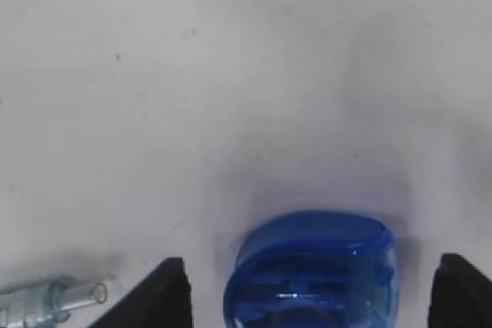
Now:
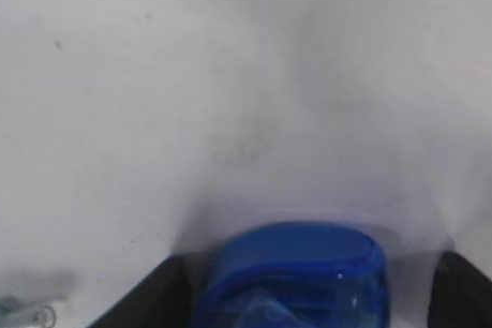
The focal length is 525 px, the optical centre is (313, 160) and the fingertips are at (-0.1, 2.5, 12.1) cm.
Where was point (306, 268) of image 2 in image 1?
[325, 244]
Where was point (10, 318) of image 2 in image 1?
[68, 294]
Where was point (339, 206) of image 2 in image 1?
[353, 197]
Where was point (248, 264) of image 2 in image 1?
[275, 240]
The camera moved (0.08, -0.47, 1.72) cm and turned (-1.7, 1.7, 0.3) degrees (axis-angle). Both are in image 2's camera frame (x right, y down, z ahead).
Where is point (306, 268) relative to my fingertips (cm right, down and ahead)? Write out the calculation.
Same point in image 1: (325, 244)
Lens distortion: small
Corrected for the turn = (325, 244) rotated by (1.7, -1.7, -0.3) degrees = (310, 228)
Disparity in y = 228 - 268 = -40 px
Pixels from centre = 228 - 160 = 68 px
Depth = (focal length × move down - pixels from centre × move ahead) / disparity = (525 × (-0.47) - 68 × 1.72) / (-40) = (-246.75 - 116.96) / (-40) = -363.71 / (-40) = 9.1 cm
Right of the camera = (x - centre x) × depth / focal length = (306 - 313) × 9.1 / 525 = -0.1 cm
Down from the camera = (y - centre y) × depth / focal length = (268 - 160) × 9.1 / 525 = 1.9 cm
From the fingertips = (right, down, depth) - fingertips = (-0.1, 1.9, 9.1) - (-0.1, 2.5, 12.1) = (0.0, -0.6, -3.0) cm
Between the fingers? no
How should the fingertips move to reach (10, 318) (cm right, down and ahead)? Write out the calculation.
Same point in image 1: (68, 294)
Lens distortion: small
Corrected for the turn = (68, 294) rotated by (1.7, -1.7, -0.3) degrees = (51, 281)
Disparity in x = 51 - 10 = 41 px
Pixels from centre = 51 - 313 = -262 px
Depth = (focal length × move right - pixels from centre × move ahead) / disparity = (525 × 0.08 - (-262) × 1.72) / 41 = (42 - (-450.64)) / 41 = 492.64 / 41 = 12.0 cm
Right of the camera = (x - centre x) × depth / focal length = (10 - 313) × 12.0 / 525 = -6.9 cm
Down from the camera = (y - centre y) × depth / focal length = (318 - 160) × 12.0 / 525 = 3.6 cm
From the fingertips = (right, down, depth) - fingertips = (-6.9, 3.6, 12.0) - (-0.1, 2.5, 12.1) = (-6.8, 1.1, -0.1) cm
Between the fingers? no
